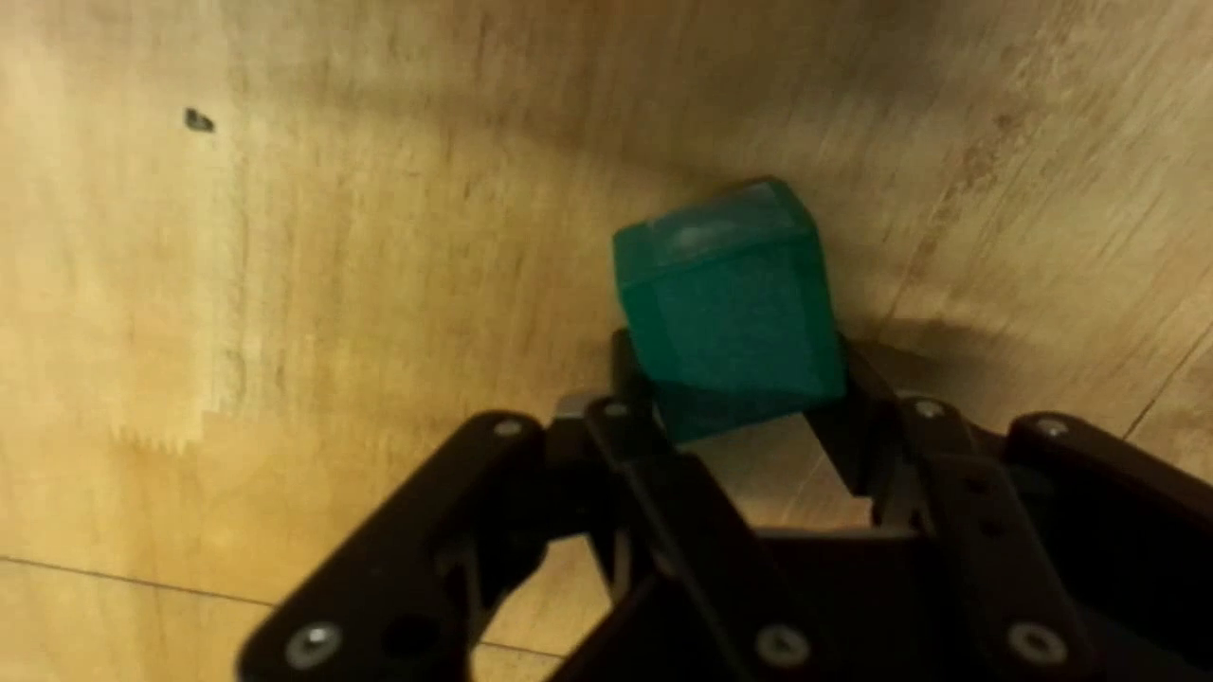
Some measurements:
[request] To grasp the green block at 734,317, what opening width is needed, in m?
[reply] 0.040 meters
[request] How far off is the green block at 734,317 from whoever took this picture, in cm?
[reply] 13.9 centimeters
